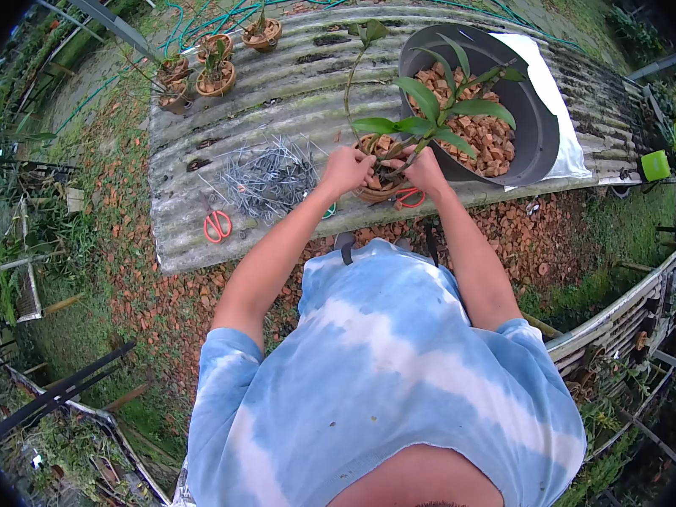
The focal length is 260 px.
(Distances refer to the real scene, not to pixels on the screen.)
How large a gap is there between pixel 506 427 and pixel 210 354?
32.5cm

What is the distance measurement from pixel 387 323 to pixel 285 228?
21.3cm

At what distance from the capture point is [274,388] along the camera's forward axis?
224 mm

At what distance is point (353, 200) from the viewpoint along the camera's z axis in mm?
806

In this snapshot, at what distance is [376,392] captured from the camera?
188 mm

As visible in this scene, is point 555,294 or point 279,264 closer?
point 279,264

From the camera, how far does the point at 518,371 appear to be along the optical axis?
8.30 inches

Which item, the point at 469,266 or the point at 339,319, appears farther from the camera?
the point at 469,266

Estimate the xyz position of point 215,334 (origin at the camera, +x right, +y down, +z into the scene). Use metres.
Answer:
(-0.160, 0.104, 0.300)

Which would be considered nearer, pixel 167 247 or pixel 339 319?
pixel 339 319

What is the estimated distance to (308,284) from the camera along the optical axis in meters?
0.56

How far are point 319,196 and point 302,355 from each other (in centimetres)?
25.5

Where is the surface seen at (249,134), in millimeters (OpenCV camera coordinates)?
(-299, -404, 780)

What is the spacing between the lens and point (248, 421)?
0.637ft

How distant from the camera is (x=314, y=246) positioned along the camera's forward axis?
138.9 cm

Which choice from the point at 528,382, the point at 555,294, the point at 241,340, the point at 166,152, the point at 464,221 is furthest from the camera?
the point at 555,294

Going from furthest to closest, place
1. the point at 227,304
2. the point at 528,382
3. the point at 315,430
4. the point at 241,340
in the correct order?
the point at 227,304, the point at 241,340, the point at 528,382, the point at 315,430

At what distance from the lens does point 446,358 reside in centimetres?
21.8

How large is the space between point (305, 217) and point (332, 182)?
0.264 ft

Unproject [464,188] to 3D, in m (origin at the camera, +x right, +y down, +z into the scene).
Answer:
(0.437, -0.227, 0.806)

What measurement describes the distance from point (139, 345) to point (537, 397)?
2.06 meters

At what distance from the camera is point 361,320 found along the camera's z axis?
0.943ft

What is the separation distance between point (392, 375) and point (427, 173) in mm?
382
